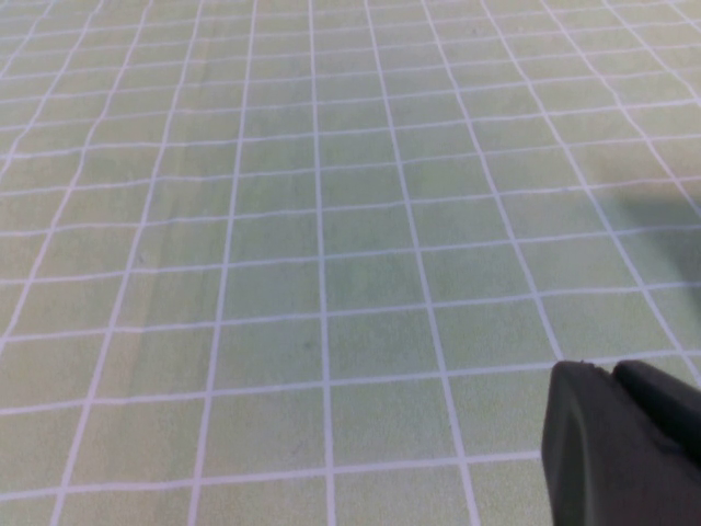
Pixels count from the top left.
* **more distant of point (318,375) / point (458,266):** Point (458,266).
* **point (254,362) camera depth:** 293 mm.
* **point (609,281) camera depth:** 315 mm.
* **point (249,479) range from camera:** 251 mm.
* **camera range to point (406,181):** 385 mm.
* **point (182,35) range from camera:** 558 mm.
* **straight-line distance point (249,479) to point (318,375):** 54 mm.
